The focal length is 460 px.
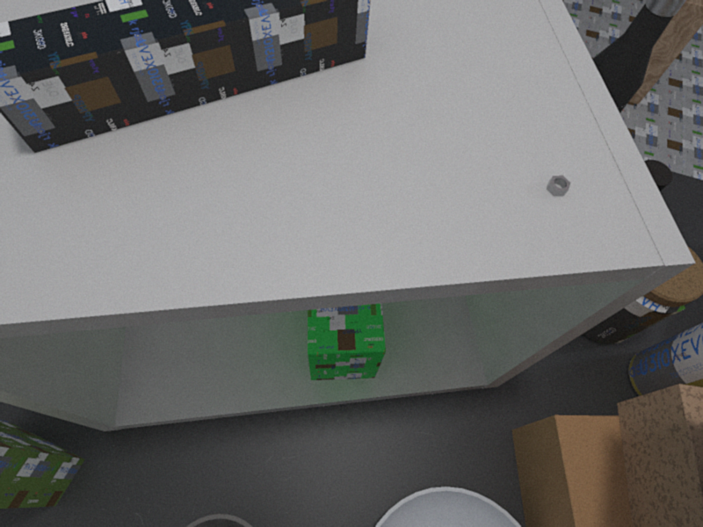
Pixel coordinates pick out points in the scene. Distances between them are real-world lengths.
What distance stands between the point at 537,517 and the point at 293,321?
287 mm

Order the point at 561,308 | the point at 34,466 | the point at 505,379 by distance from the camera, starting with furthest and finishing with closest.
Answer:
1. the point at 505,379
2. the point at 34,466
3. the point at 561,308

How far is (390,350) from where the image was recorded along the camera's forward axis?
18.63 inches

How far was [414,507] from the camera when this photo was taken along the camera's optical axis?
0.402 meters

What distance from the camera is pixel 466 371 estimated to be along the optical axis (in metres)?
0.467

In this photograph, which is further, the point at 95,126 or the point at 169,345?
the point at 169,345

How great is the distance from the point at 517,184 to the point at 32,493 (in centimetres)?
43.3

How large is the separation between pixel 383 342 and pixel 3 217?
10.42 inches

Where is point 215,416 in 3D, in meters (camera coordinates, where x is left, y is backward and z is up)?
(0.132, -0.443, -0.149)

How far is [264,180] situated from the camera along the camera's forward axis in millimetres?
231

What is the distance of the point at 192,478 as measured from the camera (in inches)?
16.72

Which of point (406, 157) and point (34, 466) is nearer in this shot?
point (406, 157)

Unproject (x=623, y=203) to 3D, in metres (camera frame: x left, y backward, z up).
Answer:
(-0.141, -0.237, 0.031)

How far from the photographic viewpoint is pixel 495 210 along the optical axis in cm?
23.0

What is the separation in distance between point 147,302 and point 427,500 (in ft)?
1.048

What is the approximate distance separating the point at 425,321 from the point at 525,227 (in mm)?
275

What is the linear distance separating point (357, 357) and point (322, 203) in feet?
0.638

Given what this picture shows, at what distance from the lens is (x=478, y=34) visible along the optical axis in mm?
291

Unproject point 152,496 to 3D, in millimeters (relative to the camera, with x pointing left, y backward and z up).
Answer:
(181, -416, -213)

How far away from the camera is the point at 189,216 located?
0.220 metres

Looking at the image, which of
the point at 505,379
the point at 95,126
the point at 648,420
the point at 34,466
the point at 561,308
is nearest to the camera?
the point at 95,126

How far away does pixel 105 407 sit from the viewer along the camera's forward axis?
0.409m
